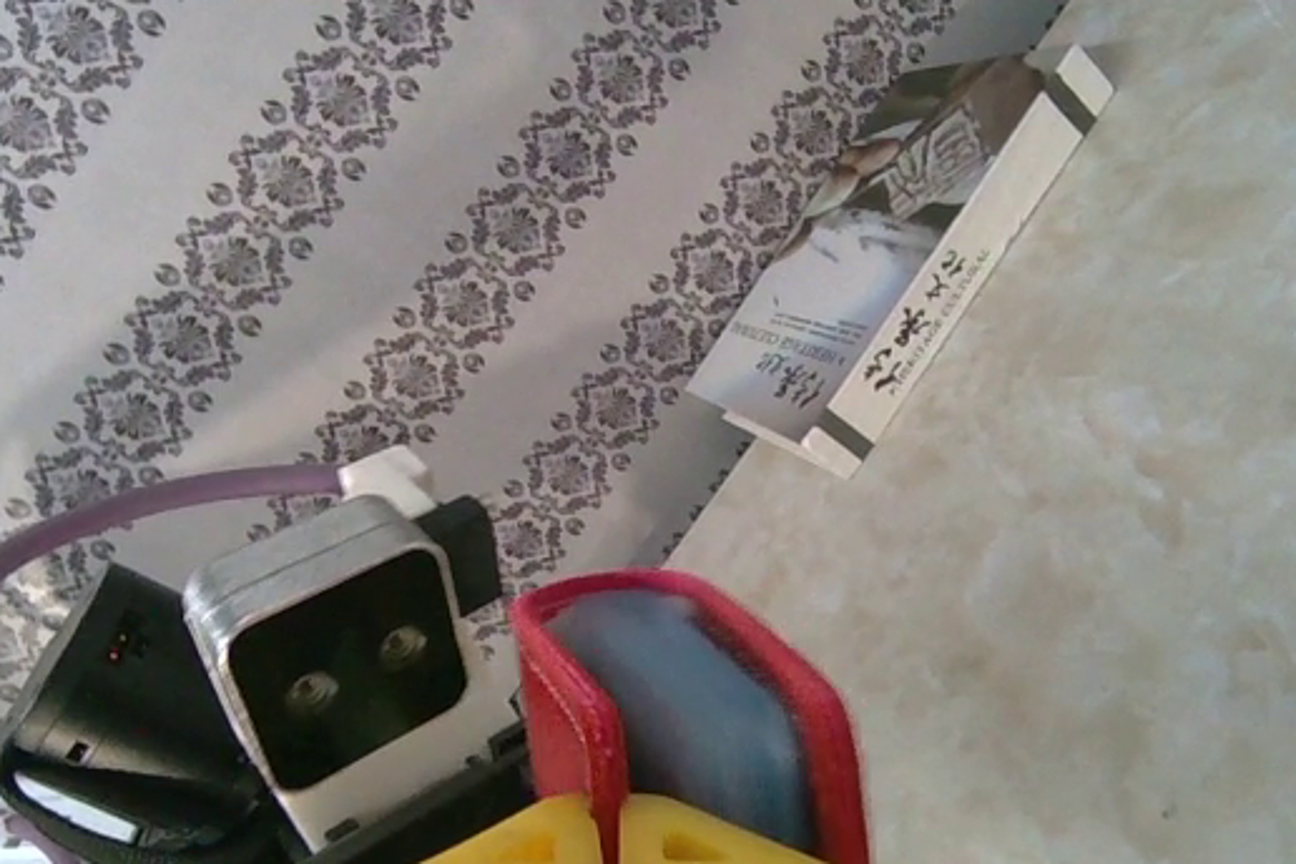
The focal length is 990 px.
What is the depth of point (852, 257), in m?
0.619
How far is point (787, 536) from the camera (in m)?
0.589
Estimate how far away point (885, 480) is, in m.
0.543
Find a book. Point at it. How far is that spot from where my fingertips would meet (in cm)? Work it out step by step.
Where the fingertips would meet: pixel (607, 851), depth ≈ 9.3 cm
Book: pixel (915, 214), depth ≈ 58.6 cm
Ahead = object depth - fingertip depth = 58.6 - 9.3 = 49.3 cm
Right of the fingertips ≈ 18.7 cm
Down from the fingertips ≈ -19.2 cm
Distance = √(ahead² + right² + down²) = √(49.3² + 18.7² + (-19.2)²) = 56.1 cm
